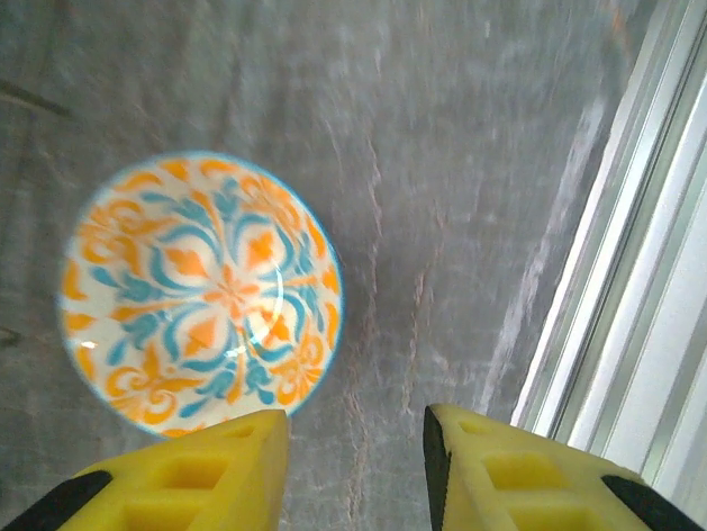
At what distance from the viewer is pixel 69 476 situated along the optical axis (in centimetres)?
24.6

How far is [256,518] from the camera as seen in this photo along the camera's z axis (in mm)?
72

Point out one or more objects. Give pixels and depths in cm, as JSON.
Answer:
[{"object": "patterned bowl", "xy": [199, 290], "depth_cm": 22.6}, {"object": "table", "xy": [477, 162], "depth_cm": 22.7}]

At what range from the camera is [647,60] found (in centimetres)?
22.0

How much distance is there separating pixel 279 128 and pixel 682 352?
236 mm

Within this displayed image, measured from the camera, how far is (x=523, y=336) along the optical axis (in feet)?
0.75

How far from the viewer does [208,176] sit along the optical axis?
0.615 ft

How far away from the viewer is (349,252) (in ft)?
0.76

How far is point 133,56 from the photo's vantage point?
23.3cm

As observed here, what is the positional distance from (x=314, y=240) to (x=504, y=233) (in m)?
0.10

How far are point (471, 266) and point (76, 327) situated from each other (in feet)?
0.61

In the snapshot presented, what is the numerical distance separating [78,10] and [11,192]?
105 millimetres

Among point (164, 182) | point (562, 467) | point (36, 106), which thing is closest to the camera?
point (562, 467)

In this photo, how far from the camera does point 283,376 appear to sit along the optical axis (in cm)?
19.8

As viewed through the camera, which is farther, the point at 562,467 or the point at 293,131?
the point at 293,131

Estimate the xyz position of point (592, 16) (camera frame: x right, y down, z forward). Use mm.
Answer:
(120, -125, 221)

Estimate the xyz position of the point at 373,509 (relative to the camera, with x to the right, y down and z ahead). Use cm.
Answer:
(1.1, 13.2, 23.8)

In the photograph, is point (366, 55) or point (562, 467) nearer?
point (562, 467)
